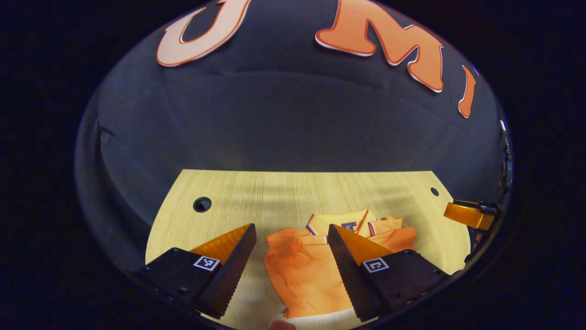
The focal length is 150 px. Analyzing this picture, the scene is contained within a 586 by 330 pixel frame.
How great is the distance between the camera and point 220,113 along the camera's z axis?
11.36 inches

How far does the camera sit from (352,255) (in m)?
0.084

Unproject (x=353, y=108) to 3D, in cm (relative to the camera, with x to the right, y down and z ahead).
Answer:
(13.9, -15.6, 29.0)

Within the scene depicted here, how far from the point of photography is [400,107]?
0.905ft

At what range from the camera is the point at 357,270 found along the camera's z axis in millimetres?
65

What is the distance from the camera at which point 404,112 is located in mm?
287

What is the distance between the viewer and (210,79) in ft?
0.728

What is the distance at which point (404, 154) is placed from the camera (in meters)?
0.406

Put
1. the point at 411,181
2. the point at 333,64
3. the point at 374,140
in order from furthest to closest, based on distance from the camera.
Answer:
the point at 411,181, the point at 374,140, the point at 333,64

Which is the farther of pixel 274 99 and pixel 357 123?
pixel 357 123

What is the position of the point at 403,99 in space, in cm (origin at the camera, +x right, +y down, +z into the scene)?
(28.6, -20.1, 25.5)

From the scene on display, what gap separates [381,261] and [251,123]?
34.9 centimetres

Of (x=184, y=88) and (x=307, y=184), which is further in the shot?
(x=307, y=184)

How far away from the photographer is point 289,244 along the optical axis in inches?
10.05

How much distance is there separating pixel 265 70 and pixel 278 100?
79 millimetres

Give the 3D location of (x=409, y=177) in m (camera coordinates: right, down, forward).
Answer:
(0.495, 0.042, 0.477)

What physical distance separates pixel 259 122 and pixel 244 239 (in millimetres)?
281

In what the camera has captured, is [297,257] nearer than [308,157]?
Yes

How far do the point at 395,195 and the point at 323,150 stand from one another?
302 millimetres

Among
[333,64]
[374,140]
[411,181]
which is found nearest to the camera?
[333,64]

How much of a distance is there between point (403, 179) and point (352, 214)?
33.4 cm

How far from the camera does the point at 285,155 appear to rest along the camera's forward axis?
397mm

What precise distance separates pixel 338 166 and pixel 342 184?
6.6 cm
